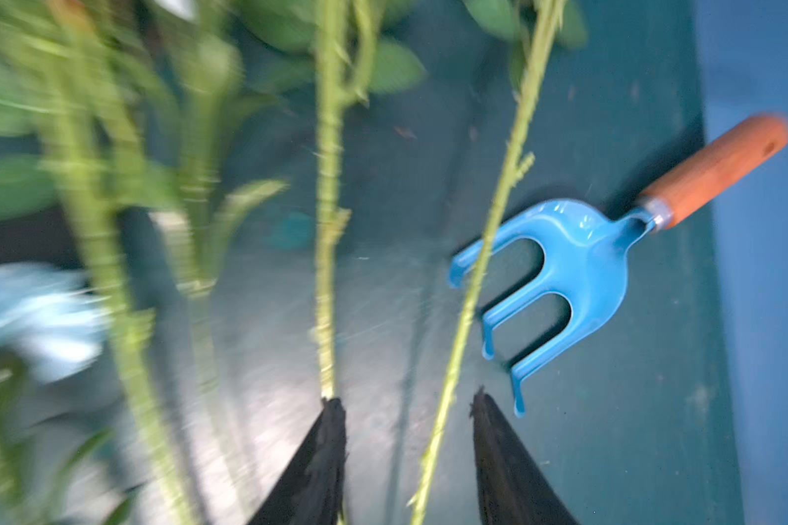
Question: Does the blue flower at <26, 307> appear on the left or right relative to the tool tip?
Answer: left

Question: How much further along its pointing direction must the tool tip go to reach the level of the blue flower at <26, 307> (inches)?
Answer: 1.2

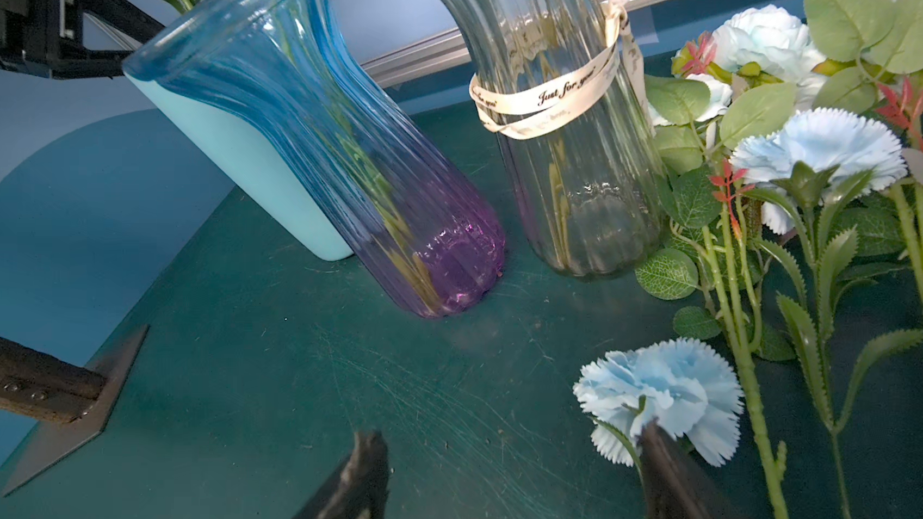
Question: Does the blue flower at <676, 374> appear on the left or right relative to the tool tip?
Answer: right

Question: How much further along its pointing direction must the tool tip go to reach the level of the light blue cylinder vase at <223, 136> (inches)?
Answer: 9.4

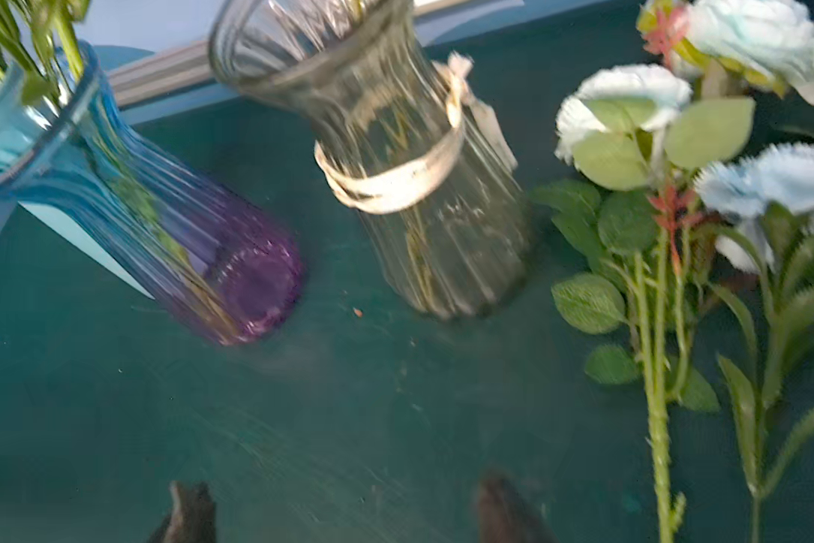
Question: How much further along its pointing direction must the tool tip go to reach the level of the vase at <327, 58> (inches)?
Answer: 5.1

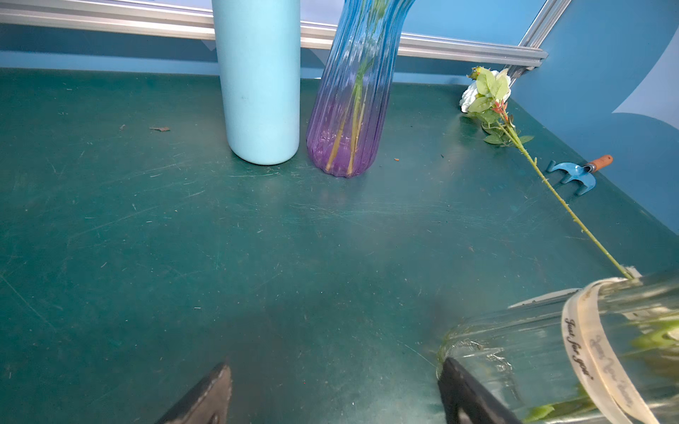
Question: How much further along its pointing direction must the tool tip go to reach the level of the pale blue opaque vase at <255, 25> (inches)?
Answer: 7.7

